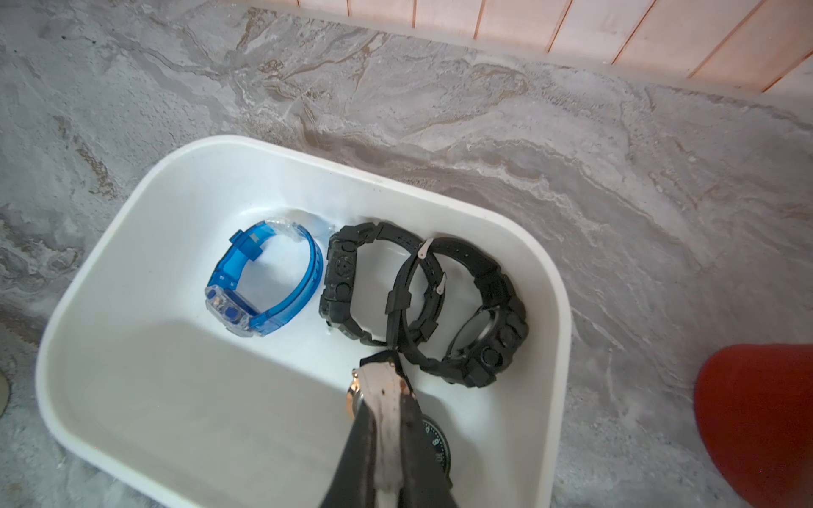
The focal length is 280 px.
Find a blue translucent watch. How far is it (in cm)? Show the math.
Position in the image: (244, 320)
Edges: (231, 243), (299, 311)
Size in pixels = √((299 - 231)² + (311 - 243)²) = 96 px
Actual size ≈ 6.2 cm
Distance from the camera = focal length · actual size / size in pixels = 280 · 6.2 / 96 = 18.1 cm
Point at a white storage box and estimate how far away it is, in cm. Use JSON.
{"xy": [210, 415], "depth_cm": 16.6}
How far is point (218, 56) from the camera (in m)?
0.303
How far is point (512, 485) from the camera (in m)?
0.131
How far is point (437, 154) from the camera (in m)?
0.248
